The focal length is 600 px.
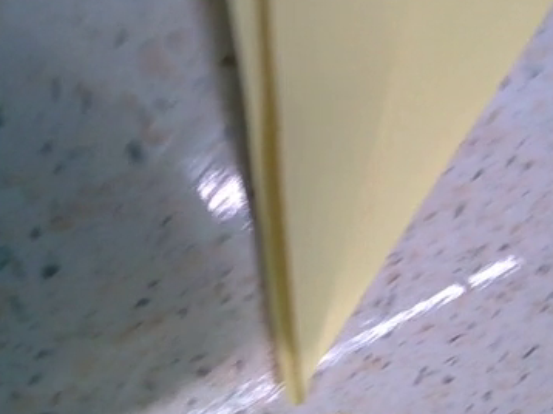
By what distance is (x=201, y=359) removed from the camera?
10.2cm

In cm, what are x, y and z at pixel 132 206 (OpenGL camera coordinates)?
(-1.9, 0.0, -8.5)

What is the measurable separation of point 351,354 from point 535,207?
0.184 feet

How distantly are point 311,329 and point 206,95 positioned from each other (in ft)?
0.162

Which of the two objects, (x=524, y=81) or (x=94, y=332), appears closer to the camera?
(x=94, y=332)

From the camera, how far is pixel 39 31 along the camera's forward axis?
7.2 cm

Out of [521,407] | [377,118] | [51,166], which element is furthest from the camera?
[521,407]

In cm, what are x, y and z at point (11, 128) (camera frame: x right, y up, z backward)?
(-3.0, 0.9, -7.4)

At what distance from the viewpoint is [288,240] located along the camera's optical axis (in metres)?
0.101

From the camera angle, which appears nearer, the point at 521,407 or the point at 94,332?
the point at 94,332

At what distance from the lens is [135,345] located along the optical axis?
0.094m

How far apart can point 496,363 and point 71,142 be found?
0.404 ft

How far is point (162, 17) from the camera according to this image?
0.254 feet

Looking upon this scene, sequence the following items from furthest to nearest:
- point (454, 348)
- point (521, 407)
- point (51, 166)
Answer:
point (521, 407) > point (454, 348) > point (51, 166)

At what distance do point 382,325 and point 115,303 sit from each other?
0.057m

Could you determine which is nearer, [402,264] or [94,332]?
[94,332]

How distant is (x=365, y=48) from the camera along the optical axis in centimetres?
9.4

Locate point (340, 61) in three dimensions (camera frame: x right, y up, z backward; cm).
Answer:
(1.0, 2.3, -9.3)

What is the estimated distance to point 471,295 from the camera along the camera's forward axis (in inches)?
5.32

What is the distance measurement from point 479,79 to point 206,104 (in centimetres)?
5.5

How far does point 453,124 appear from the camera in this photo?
11.1 cm

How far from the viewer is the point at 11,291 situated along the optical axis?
0.082 metres

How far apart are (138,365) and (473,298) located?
78 mm
